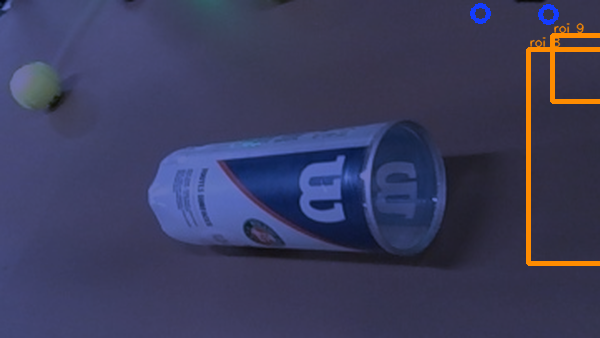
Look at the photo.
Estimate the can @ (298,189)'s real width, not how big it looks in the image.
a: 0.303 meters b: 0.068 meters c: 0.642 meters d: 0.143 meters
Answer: b
